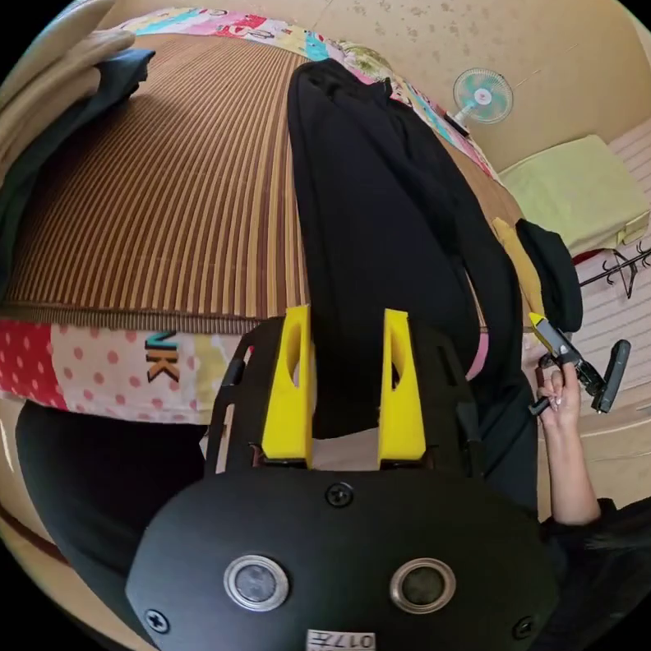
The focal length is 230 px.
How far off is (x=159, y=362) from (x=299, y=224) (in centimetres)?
16.3

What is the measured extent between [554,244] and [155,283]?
0.91 meters

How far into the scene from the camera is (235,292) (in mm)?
161

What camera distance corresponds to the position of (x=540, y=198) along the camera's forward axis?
113.8 cm

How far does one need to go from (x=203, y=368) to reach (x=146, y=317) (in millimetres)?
51

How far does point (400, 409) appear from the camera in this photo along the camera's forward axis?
0.07 meters

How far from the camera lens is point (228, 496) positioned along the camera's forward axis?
0.05 m

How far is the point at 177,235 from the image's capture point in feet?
0.49

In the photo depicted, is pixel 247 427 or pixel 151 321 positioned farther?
pixel 151 321

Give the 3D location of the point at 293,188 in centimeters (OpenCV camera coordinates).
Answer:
(-3.7, -14.3, 22.0)

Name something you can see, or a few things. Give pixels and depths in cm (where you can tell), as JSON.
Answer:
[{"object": "striped mat", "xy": [158, 200], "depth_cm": 14.8}, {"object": "black pants", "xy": [379, 225]}]

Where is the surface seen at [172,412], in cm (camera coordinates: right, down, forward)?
(-11.2, 6.3, 14.3)

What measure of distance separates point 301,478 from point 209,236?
0.576 feet

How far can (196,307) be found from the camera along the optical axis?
14.5 centimetres

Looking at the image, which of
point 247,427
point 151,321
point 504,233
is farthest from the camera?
point 504,233

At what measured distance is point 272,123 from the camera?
0.772 feet

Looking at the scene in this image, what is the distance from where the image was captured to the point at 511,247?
1.741 ft

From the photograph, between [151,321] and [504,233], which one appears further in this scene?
[504,233]
